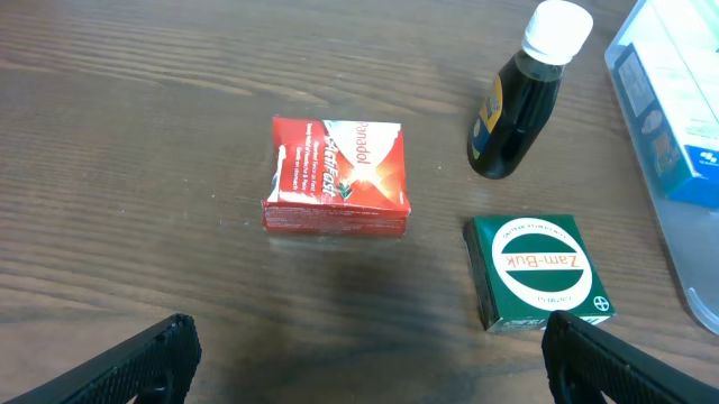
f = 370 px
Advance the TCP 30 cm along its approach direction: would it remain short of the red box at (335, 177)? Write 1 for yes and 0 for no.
0
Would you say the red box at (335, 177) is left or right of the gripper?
Left
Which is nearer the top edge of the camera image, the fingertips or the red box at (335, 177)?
The red box at (335, 177)
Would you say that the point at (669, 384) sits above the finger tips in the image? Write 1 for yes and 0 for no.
0
